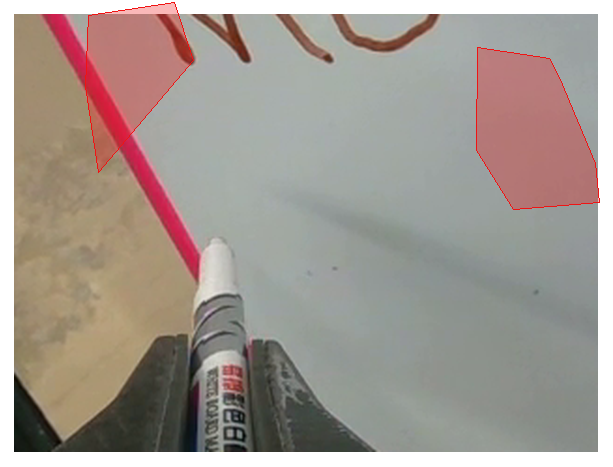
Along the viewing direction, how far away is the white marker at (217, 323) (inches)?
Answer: approx. 5.5 inches
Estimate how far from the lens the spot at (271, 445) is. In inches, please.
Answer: approx. 3.7 inches
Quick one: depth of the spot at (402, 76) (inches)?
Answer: approx. 8.5 inches
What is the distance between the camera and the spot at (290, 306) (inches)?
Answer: approx. 10.4 inches
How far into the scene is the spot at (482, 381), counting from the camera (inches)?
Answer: approx. 10.7 inches
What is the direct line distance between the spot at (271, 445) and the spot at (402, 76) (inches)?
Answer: approx. 5.6 inches
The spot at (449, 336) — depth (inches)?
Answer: approx. 10.3 inches
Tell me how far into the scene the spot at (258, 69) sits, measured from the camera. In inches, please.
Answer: approx. 8.7 inches
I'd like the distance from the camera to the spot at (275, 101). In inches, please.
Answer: approx. 8.8 inches
